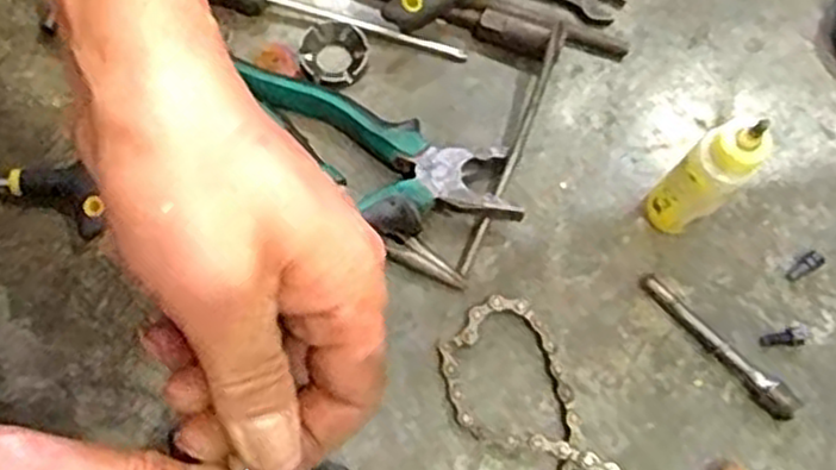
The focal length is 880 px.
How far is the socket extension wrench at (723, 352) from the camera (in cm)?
45.6
